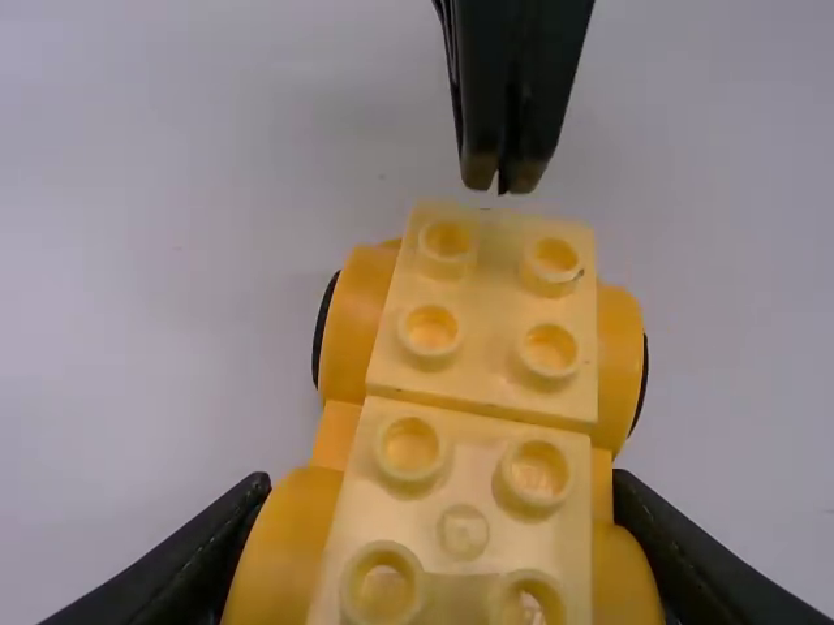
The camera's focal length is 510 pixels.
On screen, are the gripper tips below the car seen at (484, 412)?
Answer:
Yes.
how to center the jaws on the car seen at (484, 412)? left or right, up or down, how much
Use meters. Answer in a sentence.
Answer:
To center the car seen at (484, 412) on the tool axis, the gripper moves 0.007 m right and 0.030 m up.
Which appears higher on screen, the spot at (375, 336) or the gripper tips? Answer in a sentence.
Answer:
In the image, the spot at (375, 336) appears higher than the gripper tips.
